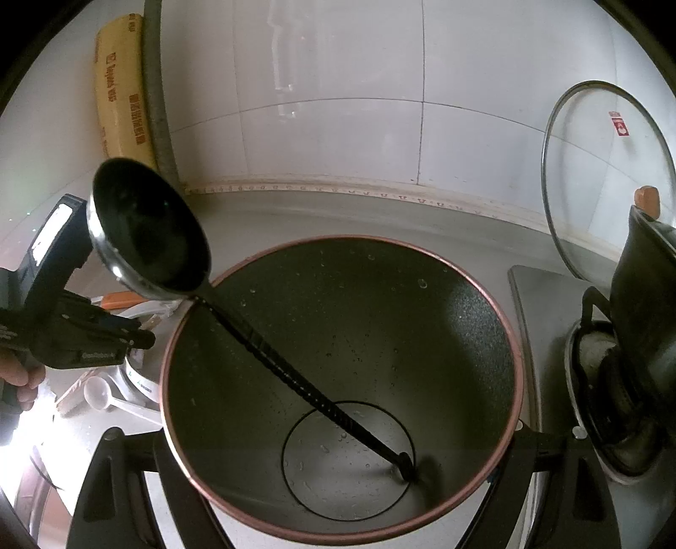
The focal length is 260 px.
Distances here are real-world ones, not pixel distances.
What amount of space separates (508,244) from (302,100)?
0.348 m

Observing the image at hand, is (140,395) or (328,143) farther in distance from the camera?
(328,143)

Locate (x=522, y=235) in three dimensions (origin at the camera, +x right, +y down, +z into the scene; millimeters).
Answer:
(251, -73, 281)

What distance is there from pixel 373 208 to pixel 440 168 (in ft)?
0.357

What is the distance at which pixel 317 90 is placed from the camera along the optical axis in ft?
0.910

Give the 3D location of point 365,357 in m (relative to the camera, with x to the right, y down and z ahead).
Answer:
(0.015, 0.034, 0.127)

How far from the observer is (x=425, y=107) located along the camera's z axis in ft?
0.814

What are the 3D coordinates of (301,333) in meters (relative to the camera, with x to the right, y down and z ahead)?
(-0.016, 0.020, 0.118)

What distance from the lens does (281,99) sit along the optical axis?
30.0 cm

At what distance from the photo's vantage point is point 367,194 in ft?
1.109

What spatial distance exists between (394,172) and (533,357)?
0.917 ft

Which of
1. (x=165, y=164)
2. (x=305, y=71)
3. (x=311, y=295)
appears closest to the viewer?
(x=311, y=295)

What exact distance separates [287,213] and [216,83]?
27.8 centimetres

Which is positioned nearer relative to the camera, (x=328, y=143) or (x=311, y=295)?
(x=311, y=295)

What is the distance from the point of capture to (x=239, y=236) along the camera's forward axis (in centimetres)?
36.1

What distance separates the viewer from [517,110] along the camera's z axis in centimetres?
19.7

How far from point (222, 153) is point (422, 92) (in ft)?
1.139

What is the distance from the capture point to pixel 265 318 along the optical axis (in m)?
0.107

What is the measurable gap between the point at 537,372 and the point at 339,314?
7.41 inches

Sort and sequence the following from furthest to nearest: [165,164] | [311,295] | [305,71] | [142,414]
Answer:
[165,164], [305,71], [142,414], [311,295]

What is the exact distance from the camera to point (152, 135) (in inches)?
11.05

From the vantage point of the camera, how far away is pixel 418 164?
30.2 cm
